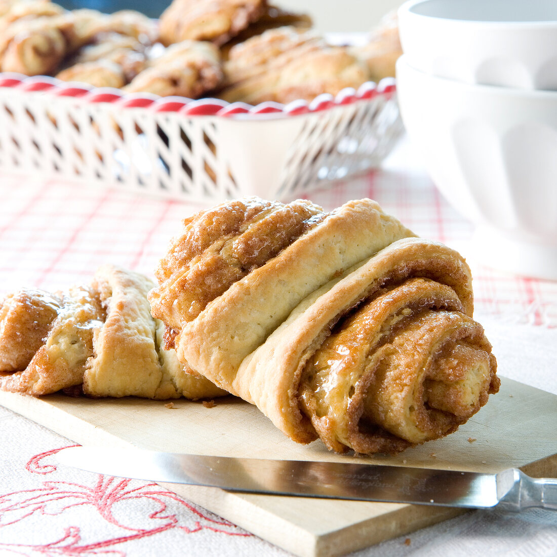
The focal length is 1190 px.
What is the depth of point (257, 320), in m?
0.35
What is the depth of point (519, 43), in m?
0.45
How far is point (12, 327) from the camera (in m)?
0.38
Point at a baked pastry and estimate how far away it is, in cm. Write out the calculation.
Pixel: (330, 323)
Edge pixels: (160, 262), (497, 385)
Span in the image = √((497 - 160)² + (385 - 262)²) = 359 px
Real span ≈ 10.5 cm
Depth = focal length × real span / span in the image = 1190 × 10.5 / 359 = 34.8 cm
